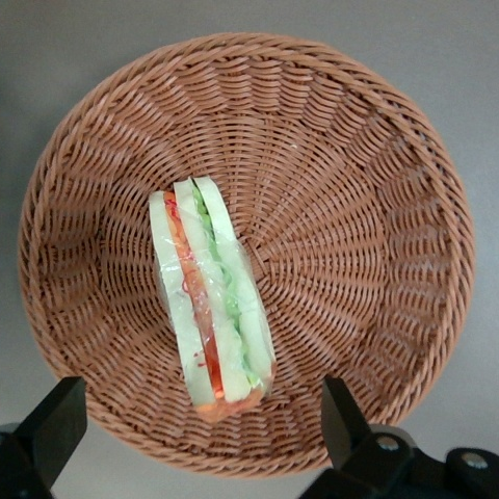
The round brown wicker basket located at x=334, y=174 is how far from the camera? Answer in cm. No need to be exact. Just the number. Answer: 28
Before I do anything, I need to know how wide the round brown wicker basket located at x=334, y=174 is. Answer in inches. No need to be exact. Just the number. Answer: 11
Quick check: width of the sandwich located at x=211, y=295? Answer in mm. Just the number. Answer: 51
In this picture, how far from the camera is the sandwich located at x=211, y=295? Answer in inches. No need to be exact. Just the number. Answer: 9
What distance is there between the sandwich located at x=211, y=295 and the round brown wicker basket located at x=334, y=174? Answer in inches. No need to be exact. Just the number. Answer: 5
